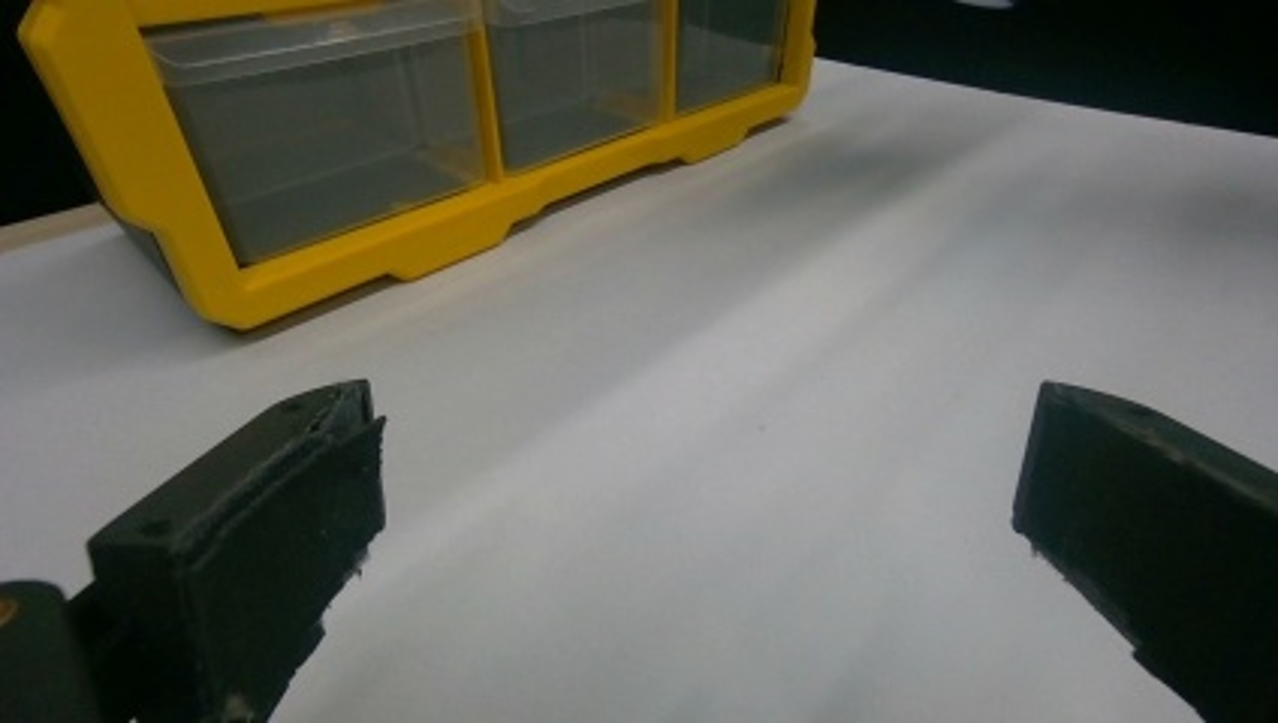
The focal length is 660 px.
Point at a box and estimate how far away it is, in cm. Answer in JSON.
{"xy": [321, 97], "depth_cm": 23.4}
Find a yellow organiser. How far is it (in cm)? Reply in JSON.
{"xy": [327, 143], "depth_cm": 24.3}
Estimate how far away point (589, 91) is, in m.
0.327
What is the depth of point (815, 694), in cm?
14.7
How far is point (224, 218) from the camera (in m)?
0.229
